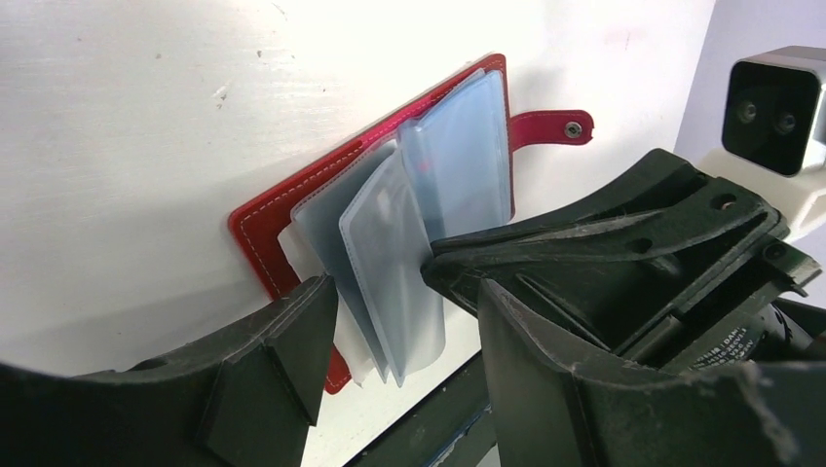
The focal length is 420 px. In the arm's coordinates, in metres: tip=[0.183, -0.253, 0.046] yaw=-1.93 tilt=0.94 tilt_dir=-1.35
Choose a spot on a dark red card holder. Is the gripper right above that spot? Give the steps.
Dark red card holder: pixel (259, 219)
Going straight down, the gripper lands at: (382, 274)
Error right in the image: about -0.030 m
Error up in the image: about 0.023 m
Image right, in the arm's axes = (cos(yaw), sin(yaw)) = (cos(-1.93), sin(-1.93)) = (-0.352, -0.936)
Image up, in the arm's axes = (-sin(yaw), cos(yaw)) = (0.936, -0.352)
Move = error right * image right + error up * image up = -0.030 * (-0.352, -0.936) + 0.023 * (0.936, -0.352) = (0.032, 0.020) m
Target = tip + move = (0.183, -0.253) + (0.032, 0.020) = (0.215, -0.233) m
Length of the move = sqrt(0.032^2 + 0.020^2) = 0.038 m
Lined up (within 0.02 m)? 0.038 >= 0.02, so no
